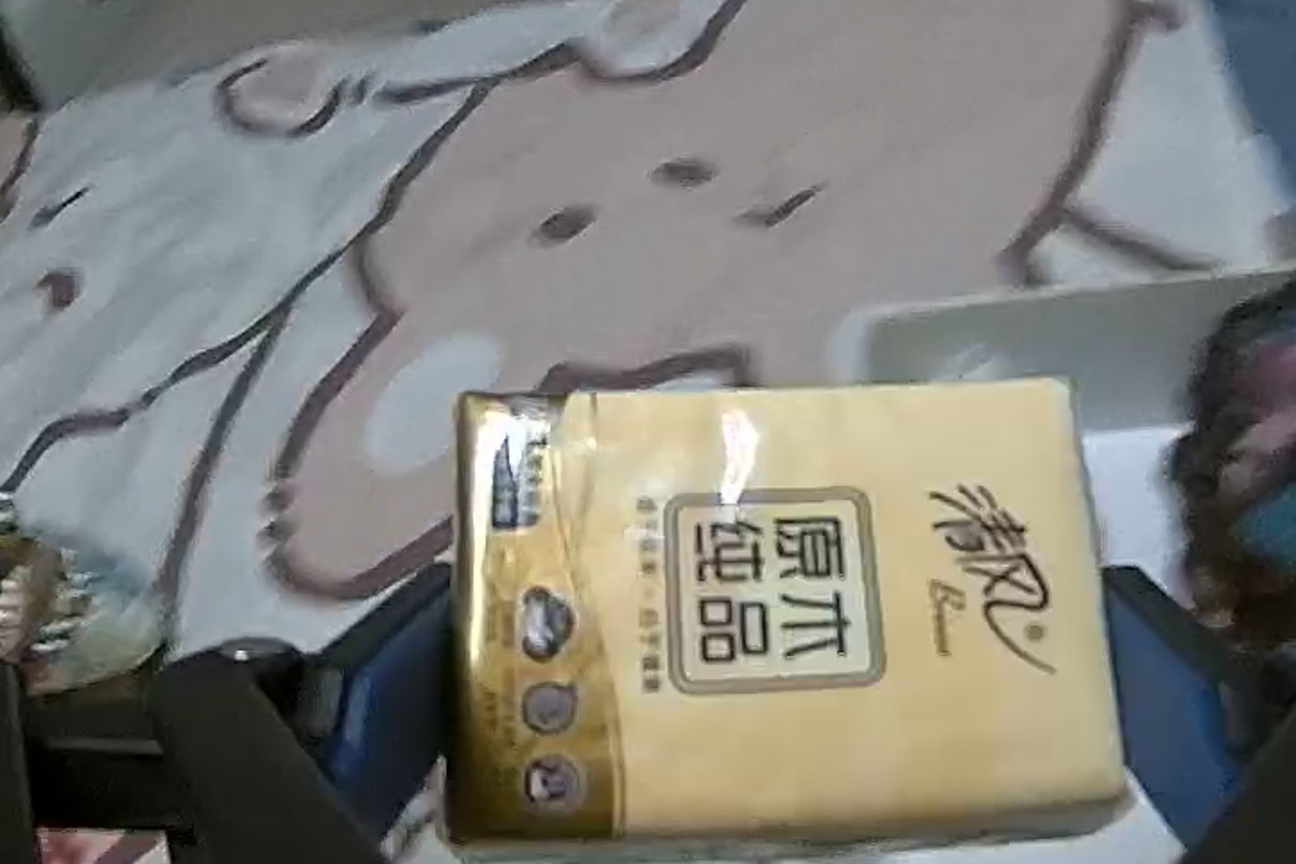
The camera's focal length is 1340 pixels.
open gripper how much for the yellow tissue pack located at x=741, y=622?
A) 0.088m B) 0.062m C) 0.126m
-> B) 0.062m
